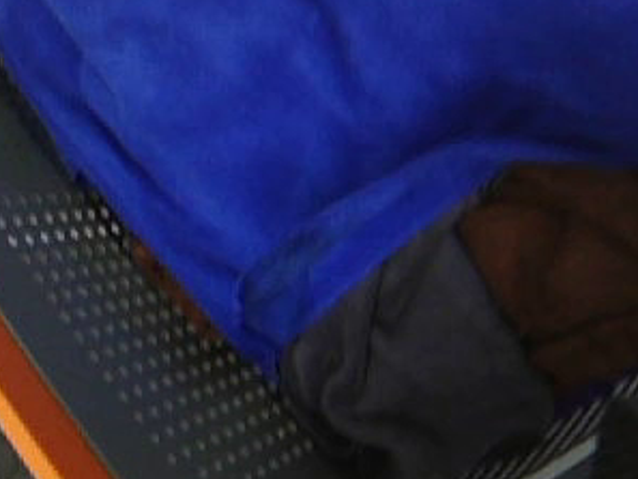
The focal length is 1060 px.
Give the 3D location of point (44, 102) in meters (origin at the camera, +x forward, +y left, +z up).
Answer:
(0.443, 0.117, 0.059)

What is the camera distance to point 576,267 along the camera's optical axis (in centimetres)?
39.9

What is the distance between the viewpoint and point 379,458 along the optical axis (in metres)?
0.42

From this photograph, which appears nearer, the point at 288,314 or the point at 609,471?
the point at 609,471

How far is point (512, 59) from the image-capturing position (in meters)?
0.40

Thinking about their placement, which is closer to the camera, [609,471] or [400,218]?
[609,471]

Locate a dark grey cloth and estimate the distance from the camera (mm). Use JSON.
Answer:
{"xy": [413, 379], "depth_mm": 409}

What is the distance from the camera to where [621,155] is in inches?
15.82

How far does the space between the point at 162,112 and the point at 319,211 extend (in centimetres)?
7.5

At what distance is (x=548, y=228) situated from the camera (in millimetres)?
403

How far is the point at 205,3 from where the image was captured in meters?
0.41

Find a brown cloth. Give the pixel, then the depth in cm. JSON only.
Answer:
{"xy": [628, 245], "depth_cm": 39.7}

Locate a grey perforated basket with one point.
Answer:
[48,355]

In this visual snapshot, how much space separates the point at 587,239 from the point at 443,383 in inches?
2.89

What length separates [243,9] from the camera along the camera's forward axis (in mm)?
409

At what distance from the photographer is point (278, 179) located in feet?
1.40

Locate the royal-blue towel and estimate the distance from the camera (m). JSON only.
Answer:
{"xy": [325, 13], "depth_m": 0.407}

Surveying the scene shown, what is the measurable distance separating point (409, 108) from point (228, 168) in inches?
2.95

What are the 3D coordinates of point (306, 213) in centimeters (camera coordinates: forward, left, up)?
(42.9, 0.5, 1.0)

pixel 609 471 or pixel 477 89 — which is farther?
pixel 477 89

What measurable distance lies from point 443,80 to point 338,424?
0.14 m
